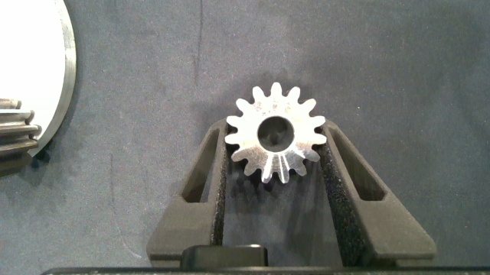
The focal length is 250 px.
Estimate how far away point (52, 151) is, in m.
0.13
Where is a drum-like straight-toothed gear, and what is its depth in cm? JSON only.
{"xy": [276, 137], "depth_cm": 12.0}
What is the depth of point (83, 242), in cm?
13.9
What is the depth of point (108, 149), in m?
0.13
